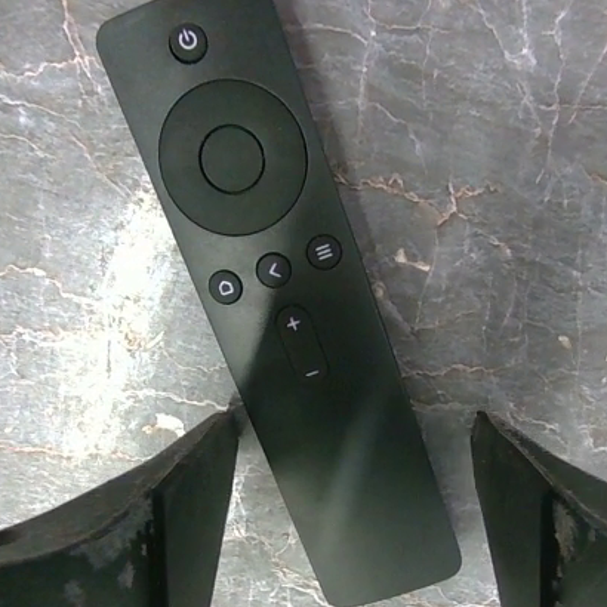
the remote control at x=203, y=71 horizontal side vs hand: Left.
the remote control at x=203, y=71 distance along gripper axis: 0.042 metres.
